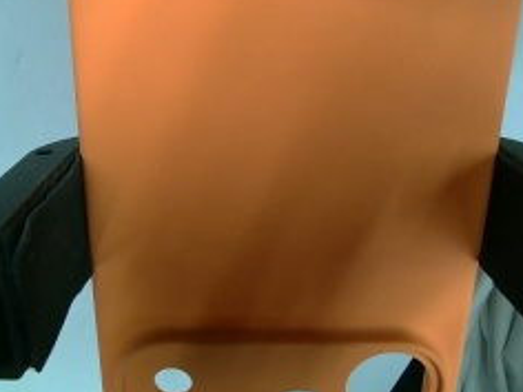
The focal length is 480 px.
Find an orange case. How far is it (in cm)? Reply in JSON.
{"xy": [293, 56], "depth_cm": 7.4}
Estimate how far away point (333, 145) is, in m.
0.08
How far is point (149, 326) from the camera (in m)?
0.09
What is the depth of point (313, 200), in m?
0.08
